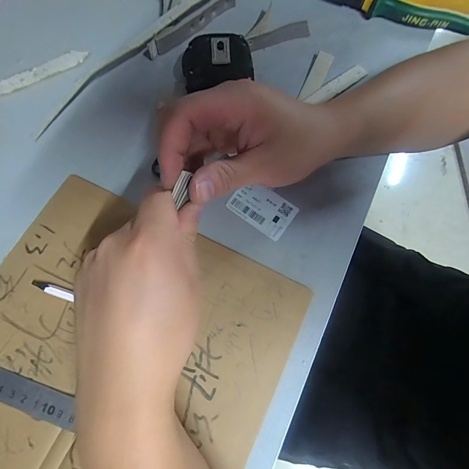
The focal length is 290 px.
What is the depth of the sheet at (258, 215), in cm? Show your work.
Opposite edges: (234, 191), (287, 228)
Actual size ~ 6.0 cm
Size in the image = sqrt((287 - 234)**2 + (228 - 191)**2) = 65 px
Depth = focal length * actual size / size in the image = 290 * 6.0 / 65 = 26.8 cm
